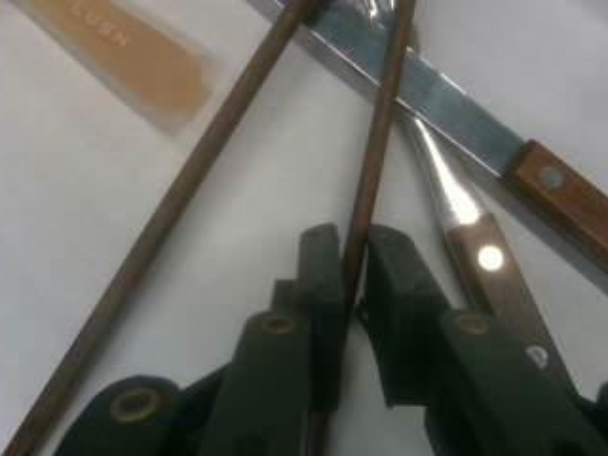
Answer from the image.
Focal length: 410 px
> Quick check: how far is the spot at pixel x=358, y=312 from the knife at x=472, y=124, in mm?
Best guess: 59 mm.
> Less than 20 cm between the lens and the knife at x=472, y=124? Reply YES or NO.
YES
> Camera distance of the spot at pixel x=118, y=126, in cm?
About 12.2 cm from the camera.
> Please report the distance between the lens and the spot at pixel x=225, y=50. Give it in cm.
It's about 12.2 cm away.
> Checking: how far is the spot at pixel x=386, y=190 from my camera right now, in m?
About 0.116 m from the camera.
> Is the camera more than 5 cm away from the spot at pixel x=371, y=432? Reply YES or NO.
YES
